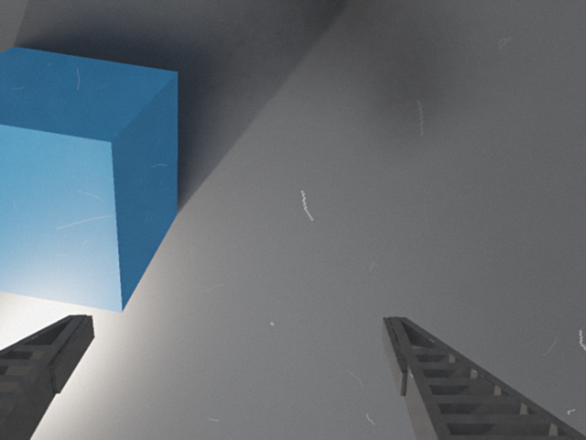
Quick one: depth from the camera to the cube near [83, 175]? 12.4 cm
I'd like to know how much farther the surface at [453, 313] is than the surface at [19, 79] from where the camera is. 5.2 cm
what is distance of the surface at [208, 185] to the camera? 17.8 cm
